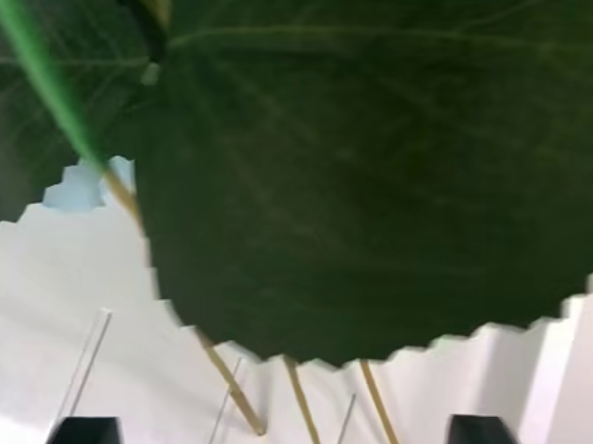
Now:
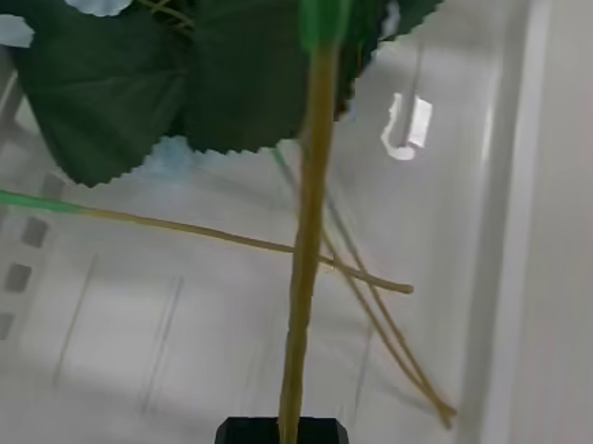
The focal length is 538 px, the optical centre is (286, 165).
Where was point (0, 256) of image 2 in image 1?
out of view
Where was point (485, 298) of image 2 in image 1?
[506, 386]
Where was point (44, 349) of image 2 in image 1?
out of view
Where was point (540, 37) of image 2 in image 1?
out of view
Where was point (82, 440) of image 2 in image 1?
out of view
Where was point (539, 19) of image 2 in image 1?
out of view
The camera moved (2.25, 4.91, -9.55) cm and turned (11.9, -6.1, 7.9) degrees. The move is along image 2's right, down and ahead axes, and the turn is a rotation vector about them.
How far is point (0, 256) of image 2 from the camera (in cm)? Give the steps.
In image 1: out of view, so can't triangulate
Depth ≈ 28.5 cm
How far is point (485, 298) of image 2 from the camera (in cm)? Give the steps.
In image 1: (506, 386)
Lens distortion: small
Without the rotation = (506, 386) rotated by (-11.9, 6.1, -7.9) degrees = (650, 505)
Parallax in y = 505 − 298 = 207 px
Pixels from centre = 505 − 165 = 340 px
Depth = (focal length × move down − pixels from centre × move ahead) / parallax = (538 × 4.91 − 340 × (-9.55)) / 207 = (2641.58 − (-3247)) / 207 = 5888.58 / 207 = 28.4 cm
